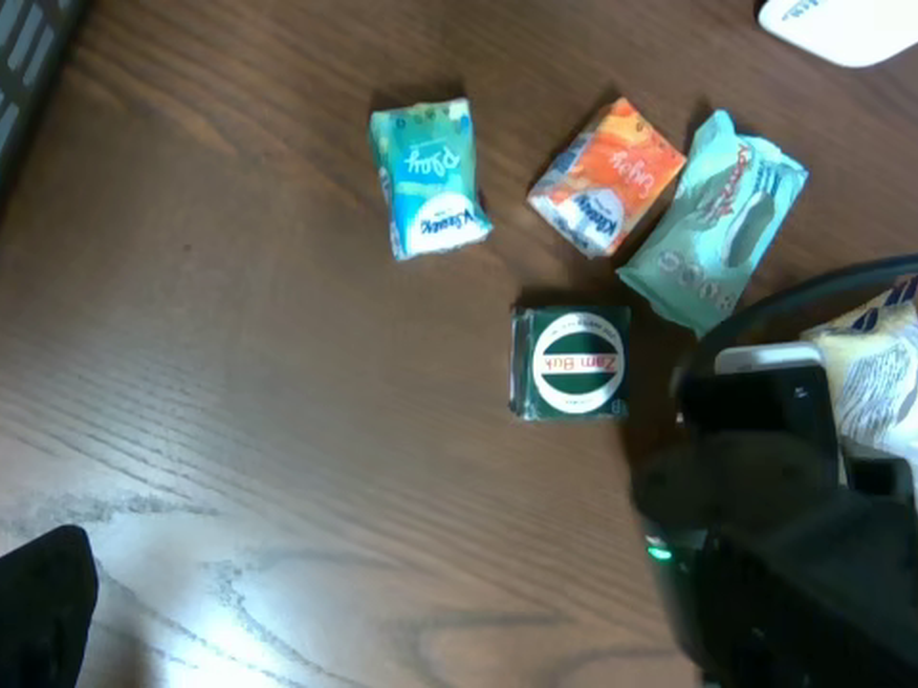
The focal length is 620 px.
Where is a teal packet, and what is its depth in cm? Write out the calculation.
Pixel: (693, 266)
Endpoints: (661, 313), (761, 139)
Size in the image = sqrt((761 - 661)**2 + (313 - 139)**2) = 201 px
True size ~ 11.2 cm
Distance from the camera = focal length * true size / size in the image = 620 * 11.2 / 201 = 34.5 cm
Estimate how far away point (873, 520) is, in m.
0.168
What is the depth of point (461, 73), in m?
0.346
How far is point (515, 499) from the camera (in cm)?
36.8
